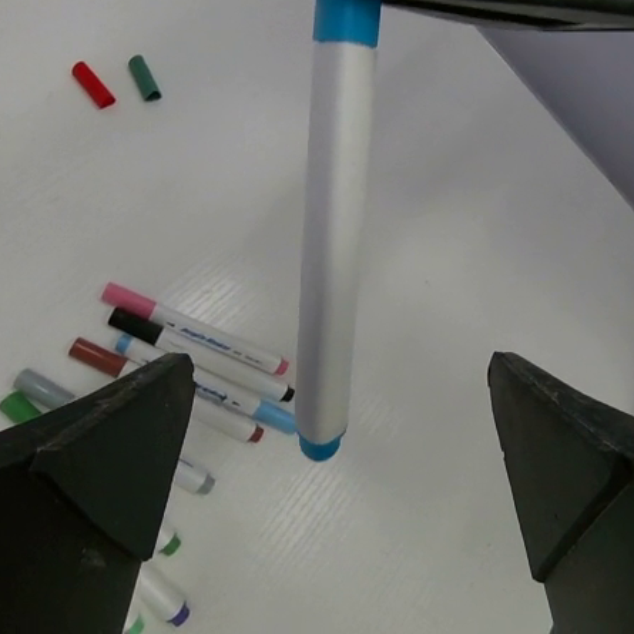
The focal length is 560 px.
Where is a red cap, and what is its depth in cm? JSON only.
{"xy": [83, 349], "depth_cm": 31.5}
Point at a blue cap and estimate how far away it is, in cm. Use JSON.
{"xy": [269, 413], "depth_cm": 35.3}
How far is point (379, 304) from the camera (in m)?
0.425
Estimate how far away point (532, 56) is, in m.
0.623
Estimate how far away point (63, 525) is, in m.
0.085
